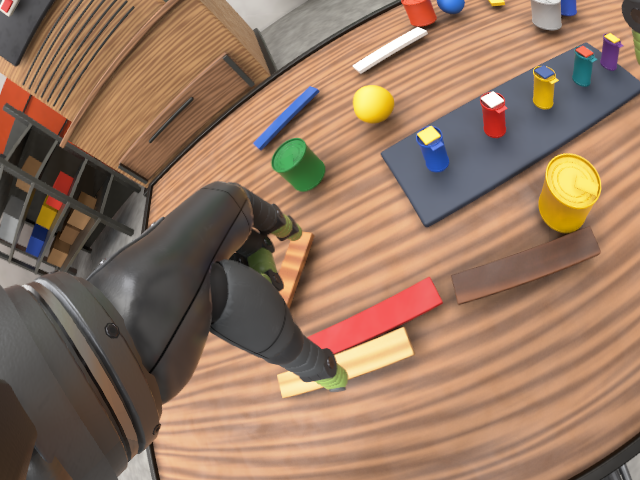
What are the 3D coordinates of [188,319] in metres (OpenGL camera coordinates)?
(-0.037, -0.022, -0.074)

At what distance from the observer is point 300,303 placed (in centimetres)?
36.3

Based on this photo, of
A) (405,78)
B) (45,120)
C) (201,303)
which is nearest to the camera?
(201,303)

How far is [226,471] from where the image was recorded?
0.312m

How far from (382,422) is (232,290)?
9.97 inches

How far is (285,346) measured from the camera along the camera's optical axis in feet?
0.379

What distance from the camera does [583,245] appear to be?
0.650ft

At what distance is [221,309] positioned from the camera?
0.093 meters

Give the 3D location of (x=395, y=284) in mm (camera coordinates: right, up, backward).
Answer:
(83, -49, -310)

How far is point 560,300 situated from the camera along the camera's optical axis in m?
0.210

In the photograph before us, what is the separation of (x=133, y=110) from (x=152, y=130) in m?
0.175

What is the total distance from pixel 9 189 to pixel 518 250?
4792 millimetres

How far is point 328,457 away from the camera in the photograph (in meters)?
0.264

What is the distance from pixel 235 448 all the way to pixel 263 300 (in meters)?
0.361

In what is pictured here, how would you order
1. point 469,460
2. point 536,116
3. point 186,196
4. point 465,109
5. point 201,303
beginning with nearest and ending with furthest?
point 201,303 → point 469,460 → point 536,116 → point 465,109 → point 186,196

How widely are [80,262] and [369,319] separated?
18.691ft

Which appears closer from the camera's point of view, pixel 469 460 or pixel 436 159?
pixel 469 460

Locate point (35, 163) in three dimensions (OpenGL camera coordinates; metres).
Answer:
(-3.144, 0.845, -2.039)

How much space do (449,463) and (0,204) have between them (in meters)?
4.432

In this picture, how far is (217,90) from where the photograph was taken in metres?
1.387

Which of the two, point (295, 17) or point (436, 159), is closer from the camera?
point (436, 159)

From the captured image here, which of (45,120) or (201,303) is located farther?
(45,120)

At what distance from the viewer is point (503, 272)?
236mm
